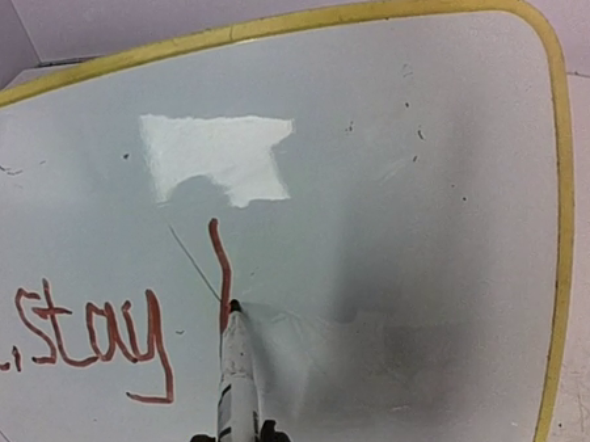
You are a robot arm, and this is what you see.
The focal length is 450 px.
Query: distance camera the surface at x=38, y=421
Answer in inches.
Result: 6.4
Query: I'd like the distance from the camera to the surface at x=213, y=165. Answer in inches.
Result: 5.1
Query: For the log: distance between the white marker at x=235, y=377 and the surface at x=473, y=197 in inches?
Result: 3.3
